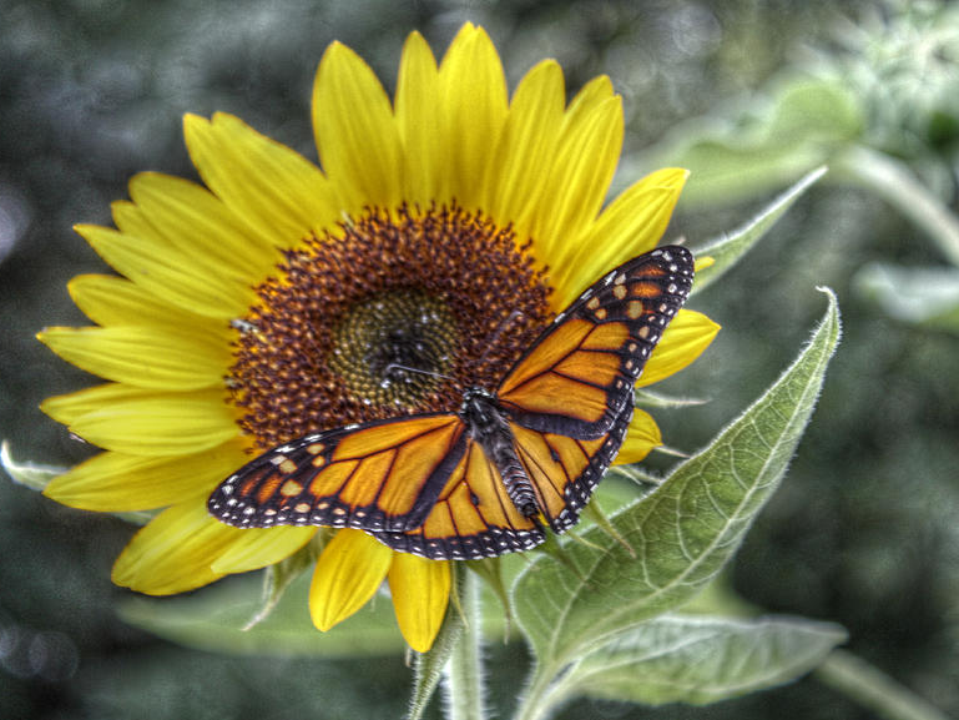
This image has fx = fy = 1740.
The green leaf at 675,525 lies at roughly 28.6 centimeters from the camera.
Depth-wise, of the sunflower at 339,300 and the butterfly at 481,441, the nearer is the butterfly.
Of the spot at 592,320 and the flower disk florets at 385,323, the shallower in depth is the spot at 592,320.
Along the camera's viewing axis, the spot at 293,270 is 36.2 centimeters out.
The camera is separated from the spot at 358,448 by 30.2 centimeters.
The distance from the camera to the spot at 555,609 comes out to 30.8 centimeters.
